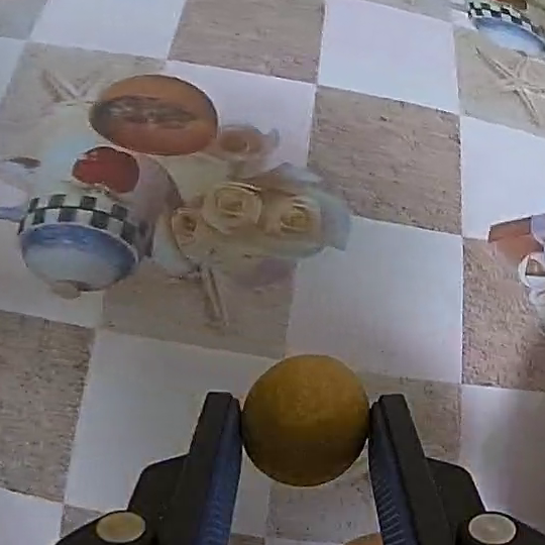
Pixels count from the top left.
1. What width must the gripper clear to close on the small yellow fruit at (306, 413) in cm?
~2.5 centimeters
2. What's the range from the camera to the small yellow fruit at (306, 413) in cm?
~11.3 centimeters
